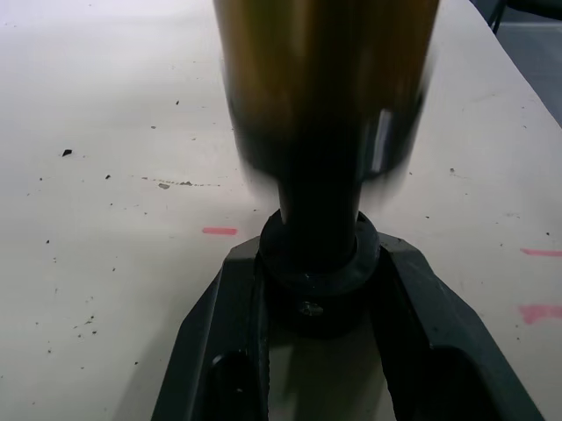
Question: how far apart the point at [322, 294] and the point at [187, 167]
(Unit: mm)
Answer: 85 mm

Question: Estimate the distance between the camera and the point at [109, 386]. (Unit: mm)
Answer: 82 mm

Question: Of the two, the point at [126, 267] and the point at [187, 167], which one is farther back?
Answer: The point at [187, 167]

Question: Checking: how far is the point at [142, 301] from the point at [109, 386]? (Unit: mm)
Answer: 22 mm

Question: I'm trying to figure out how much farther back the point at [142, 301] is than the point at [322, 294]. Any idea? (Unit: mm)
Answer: 26 mm

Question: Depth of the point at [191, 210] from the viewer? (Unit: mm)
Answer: 119 mm

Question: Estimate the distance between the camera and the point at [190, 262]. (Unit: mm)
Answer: 104 mm

